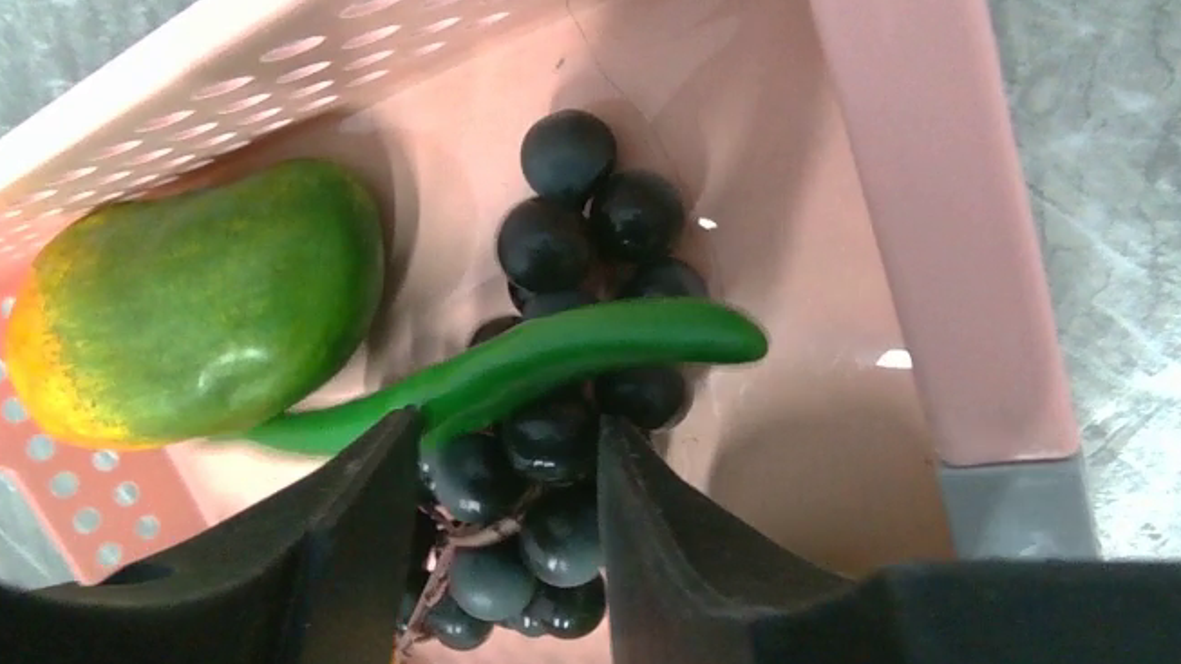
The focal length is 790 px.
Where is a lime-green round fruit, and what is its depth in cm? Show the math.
Position in the image: (194, 306)
Edges: (170, 198), (227, 431)
Apparent span = √((227 − 170)² + (431 − 198)²) = 240 px
Actual span ≈ 5.5 cm
Depth = focal length × actual span / apparent span = 790 × 5.5 / 240 = 18.1 cm
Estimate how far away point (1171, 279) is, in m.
0.126
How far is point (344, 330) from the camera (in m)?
0.179
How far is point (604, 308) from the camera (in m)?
0.141
